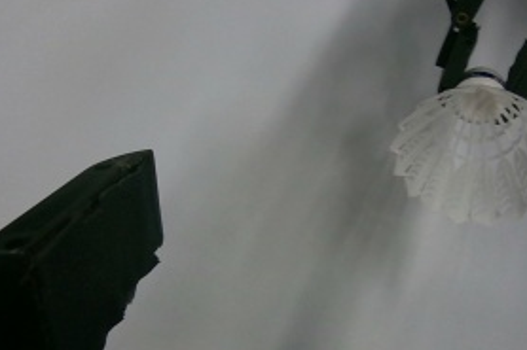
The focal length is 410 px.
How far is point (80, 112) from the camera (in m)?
0.277
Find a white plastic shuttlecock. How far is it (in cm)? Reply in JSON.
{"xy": [478, 148], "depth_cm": 19.7}
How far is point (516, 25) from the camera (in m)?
0.326
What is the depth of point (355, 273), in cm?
23.4
